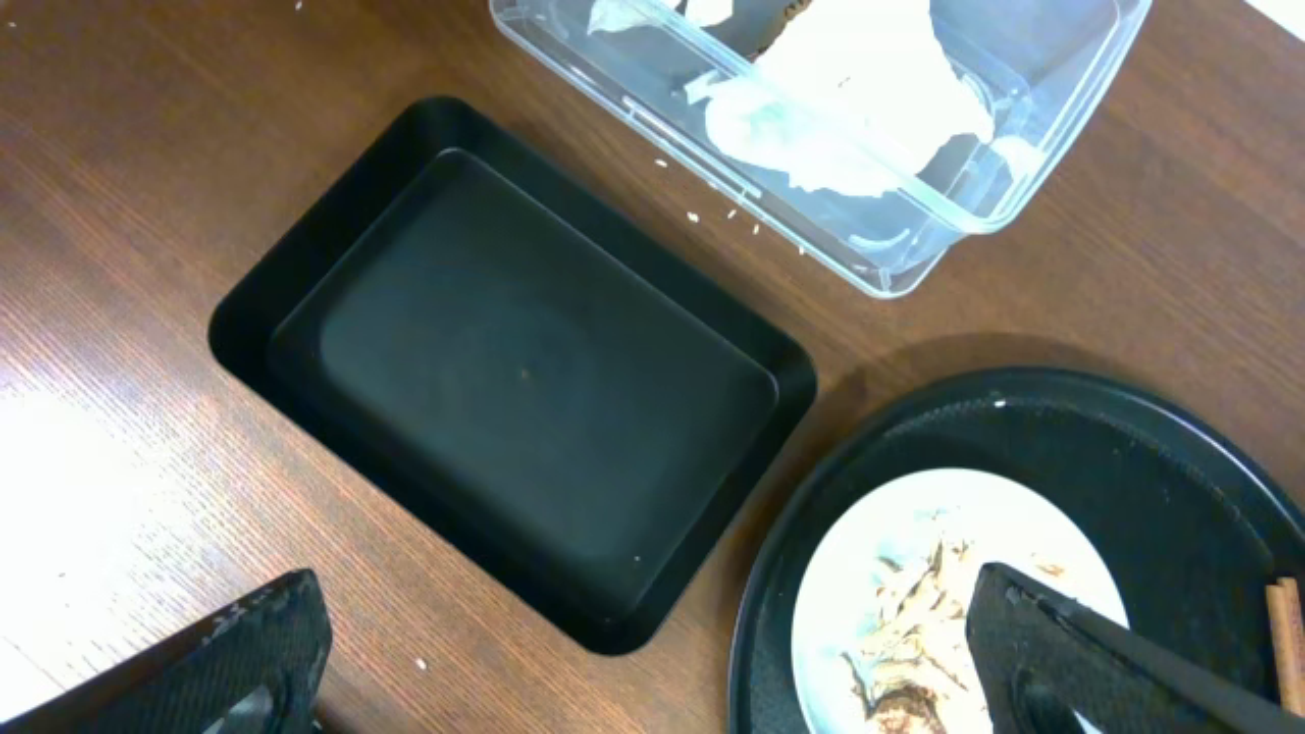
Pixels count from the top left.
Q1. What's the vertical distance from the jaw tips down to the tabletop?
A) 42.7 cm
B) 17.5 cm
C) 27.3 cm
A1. C) 27.3 cm

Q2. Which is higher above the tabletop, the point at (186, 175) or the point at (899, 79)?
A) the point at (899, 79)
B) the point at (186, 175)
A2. A) the point at (899, 79)

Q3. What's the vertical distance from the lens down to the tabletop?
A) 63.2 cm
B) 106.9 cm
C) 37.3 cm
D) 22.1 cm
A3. C) 37.3 cm

